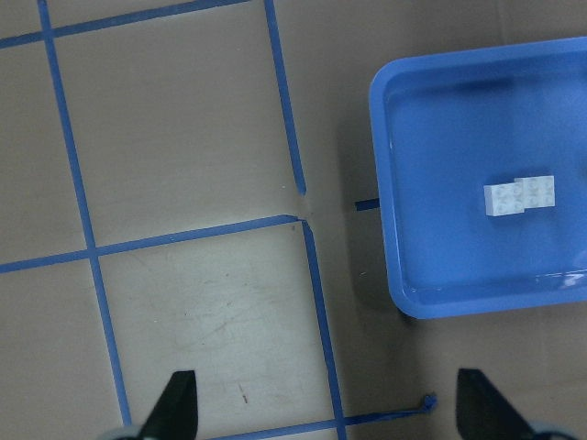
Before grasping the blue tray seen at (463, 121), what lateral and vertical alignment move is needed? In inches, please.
right: 6.6 / up: 5.3
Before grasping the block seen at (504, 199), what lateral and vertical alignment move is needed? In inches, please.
right: 8.1 / up: 2.0
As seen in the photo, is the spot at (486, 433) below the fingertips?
yes
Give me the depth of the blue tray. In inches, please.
18.0
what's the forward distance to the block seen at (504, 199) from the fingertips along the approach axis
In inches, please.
11.4
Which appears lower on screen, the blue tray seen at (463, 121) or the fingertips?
the fingertips
